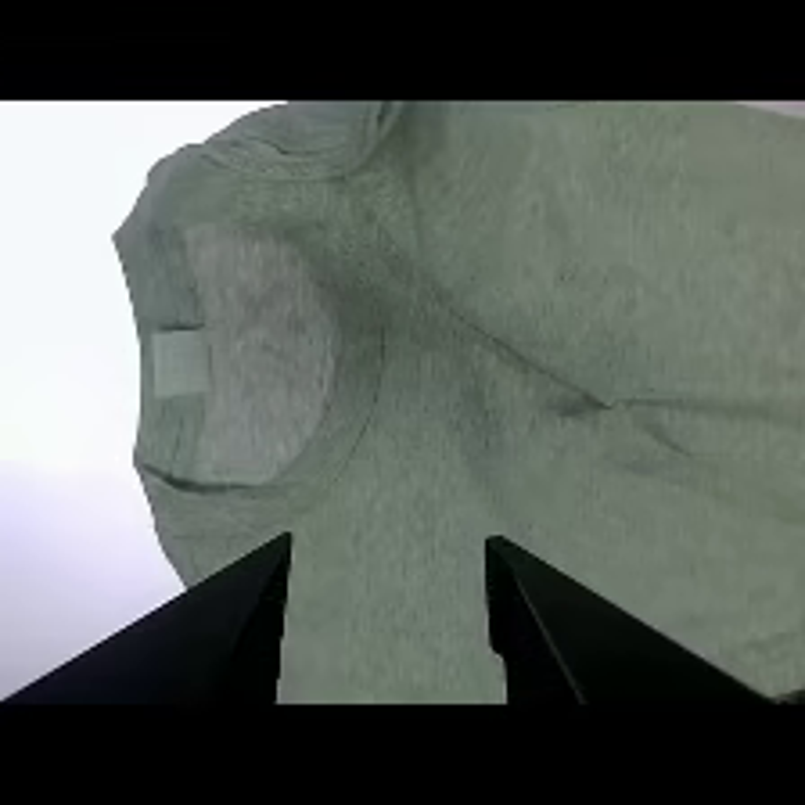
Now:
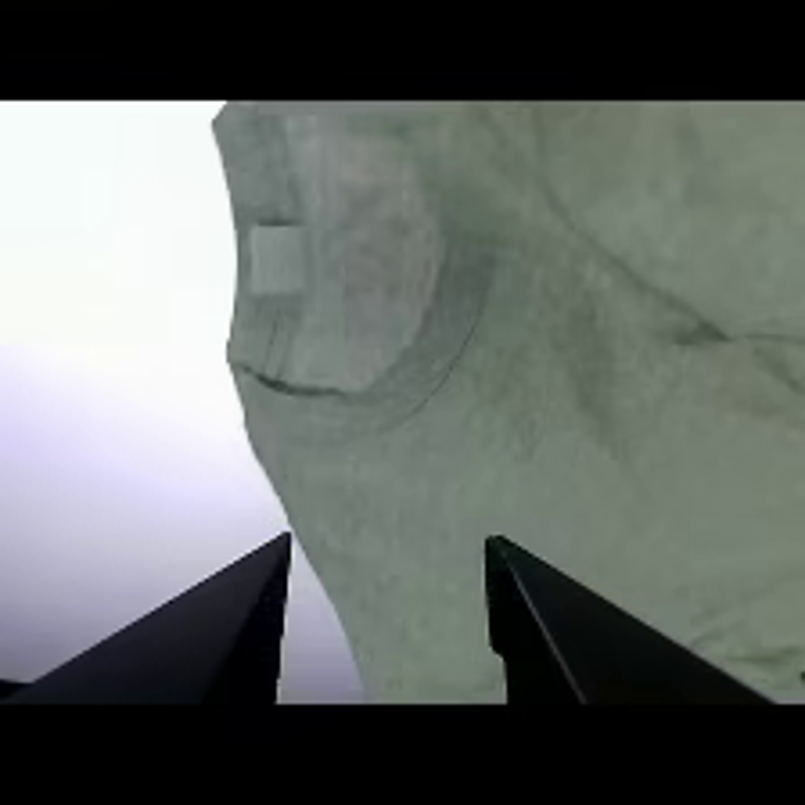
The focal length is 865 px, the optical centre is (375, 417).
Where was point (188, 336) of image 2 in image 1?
[95, 440]
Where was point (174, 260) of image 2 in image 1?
[78, 368]
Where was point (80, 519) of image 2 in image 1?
out of view
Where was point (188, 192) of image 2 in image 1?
[89, 303]
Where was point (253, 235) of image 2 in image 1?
[155, 340]
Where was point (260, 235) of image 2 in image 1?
[162, 340]
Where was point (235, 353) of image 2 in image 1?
[142, 458]
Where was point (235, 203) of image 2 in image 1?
[135, 311]
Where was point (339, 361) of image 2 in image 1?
[244, 455]
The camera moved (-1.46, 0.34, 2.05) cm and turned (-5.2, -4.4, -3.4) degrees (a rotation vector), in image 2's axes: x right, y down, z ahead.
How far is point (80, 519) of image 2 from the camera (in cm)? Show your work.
In image 1: out of view, so can't triangulate
Estimated depth ~ 40.6 cm
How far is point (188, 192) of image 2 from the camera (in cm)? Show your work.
In image 1: (89, 303)
Lens distortion: small
Corrected for the turn = (89, 303) rotated by (5.2, 4.4, 3.4) degrees = (166, 211)
Parallax in x = 166 - 188 = -22 px
Pixels from centre = 166 - 375 = -209 px
Depth = (focal length * move right - pixels from centre * move ahead) / parallax = (865 * (-1.46) - (-209) * 2.05) / (-22) = (-1262.9 - (-428.45)) / (-22) = -834.45 / (-22) = 37.9 cm
